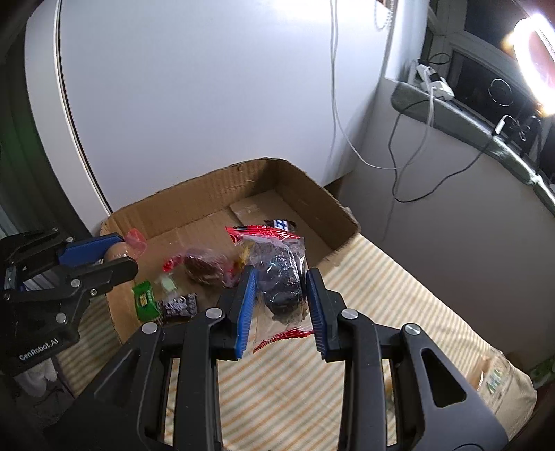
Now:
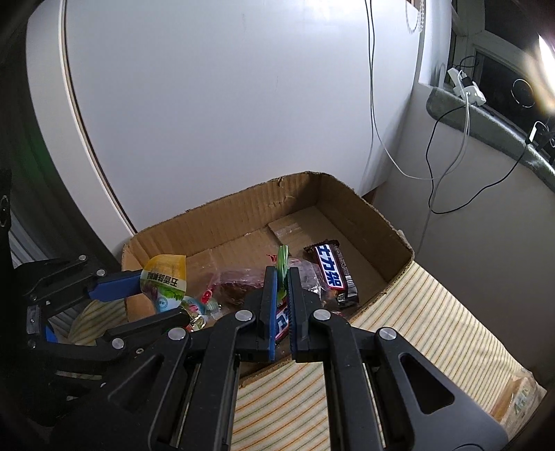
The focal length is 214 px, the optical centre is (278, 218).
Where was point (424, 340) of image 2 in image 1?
[379, 312]
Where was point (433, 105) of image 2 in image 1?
[397, 99]
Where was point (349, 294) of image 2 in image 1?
hidden
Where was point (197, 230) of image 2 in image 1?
[166, 210]
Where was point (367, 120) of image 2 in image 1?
[329, 112]
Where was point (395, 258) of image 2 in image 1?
[344, 233]
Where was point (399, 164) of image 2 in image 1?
[362, 154]
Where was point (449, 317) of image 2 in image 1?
[404, 293]
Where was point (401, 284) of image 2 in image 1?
[353, 259]
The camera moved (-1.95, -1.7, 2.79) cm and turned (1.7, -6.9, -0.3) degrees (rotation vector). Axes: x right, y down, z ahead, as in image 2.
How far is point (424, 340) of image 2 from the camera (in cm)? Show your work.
Match in image 1: (379, 312)
Lens distortion: too large to triangulate
Estimated depth ≈ 16.5 cm
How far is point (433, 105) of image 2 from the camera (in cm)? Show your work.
Match in image 1: (397, 99)
Lens distortion: too large to triangulate
Estimated depth ≈ 35.3 cm
